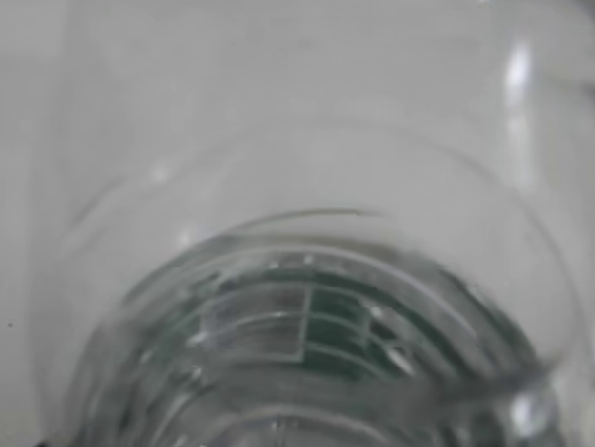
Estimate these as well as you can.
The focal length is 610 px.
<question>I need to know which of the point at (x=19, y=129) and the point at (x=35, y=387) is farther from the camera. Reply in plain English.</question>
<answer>I think the point at (x=19, y=129).</answer>
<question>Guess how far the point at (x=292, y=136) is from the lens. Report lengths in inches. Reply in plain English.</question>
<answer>Roughly 11.6in.</answer>
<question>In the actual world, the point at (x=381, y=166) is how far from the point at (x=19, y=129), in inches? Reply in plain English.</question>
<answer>I get 6.7in.</answer>
